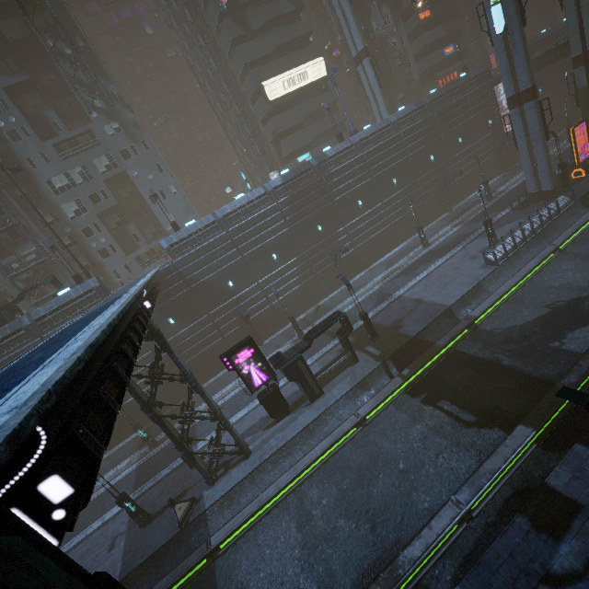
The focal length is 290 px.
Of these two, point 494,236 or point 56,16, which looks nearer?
point 494,236

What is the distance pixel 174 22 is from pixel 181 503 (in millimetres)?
59424

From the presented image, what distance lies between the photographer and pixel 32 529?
129 inches

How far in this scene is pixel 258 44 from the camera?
38.7 meters

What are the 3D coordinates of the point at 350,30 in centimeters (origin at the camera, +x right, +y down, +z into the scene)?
(667, -3159, 3528)

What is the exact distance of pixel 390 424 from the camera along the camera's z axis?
54.3ft

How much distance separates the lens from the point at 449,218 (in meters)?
36.9

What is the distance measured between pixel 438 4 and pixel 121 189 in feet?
183

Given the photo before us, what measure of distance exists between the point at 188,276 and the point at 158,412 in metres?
14.6

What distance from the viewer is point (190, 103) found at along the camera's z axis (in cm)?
5966

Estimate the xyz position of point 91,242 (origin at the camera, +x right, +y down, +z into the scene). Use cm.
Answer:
(-2530, -648, 3672)

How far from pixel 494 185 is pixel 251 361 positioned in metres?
40.8

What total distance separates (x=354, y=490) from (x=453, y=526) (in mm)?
4715

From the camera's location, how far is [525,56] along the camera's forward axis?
77.7ft

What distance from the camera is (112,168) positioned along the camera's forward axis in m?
36.7

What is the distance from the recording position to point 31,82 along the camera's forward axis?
33.3m

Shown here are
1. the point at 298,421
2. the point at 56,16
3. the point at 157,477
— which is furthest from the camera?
the point at 56,16

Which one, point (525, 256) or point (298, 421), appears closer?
point (298, 421)

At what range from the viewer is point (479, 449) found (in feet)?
43.3

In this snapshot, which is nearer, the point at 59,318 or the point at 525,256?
the point at 525,256

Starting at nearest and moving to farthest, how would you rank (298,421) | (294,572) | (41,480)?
1. (41,480)
2. (294,572)
3. (298,421)

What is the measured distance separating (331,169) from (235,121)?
21.8 metres

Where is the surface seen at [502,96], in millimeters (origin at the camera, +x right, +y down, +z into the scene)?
(28689, -27295, 40531)
